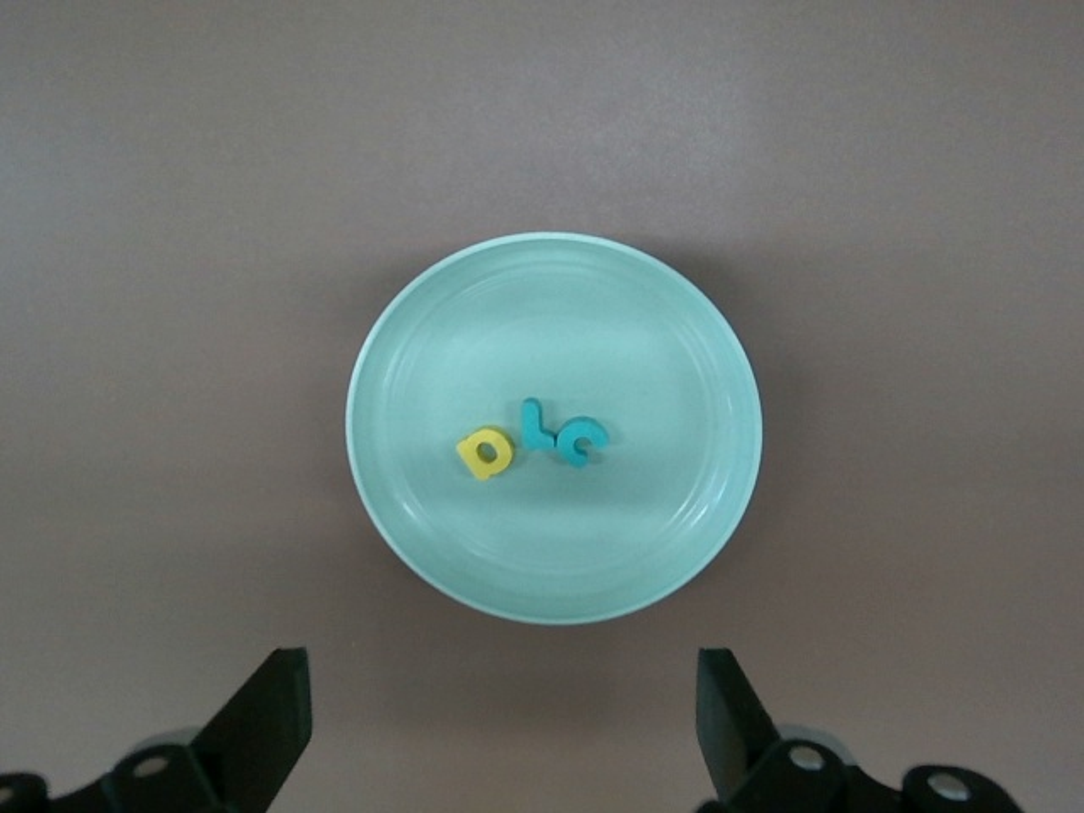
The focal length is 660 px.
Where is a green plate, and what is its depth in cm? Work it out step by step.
Pixel: (559, 305)
Endpoints: (346, 428), (761, 428)
Span in pixels = 761 - 346 = 415 px
True span: about 19.7 cm
Distance from the camera = focal length * true span / span in pixels = 660 * 19.7 / 415 = 31.3 cm
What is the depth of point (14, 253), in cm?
32.6
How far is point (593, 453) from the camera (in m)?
0.335
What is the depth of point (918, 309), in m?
0.309
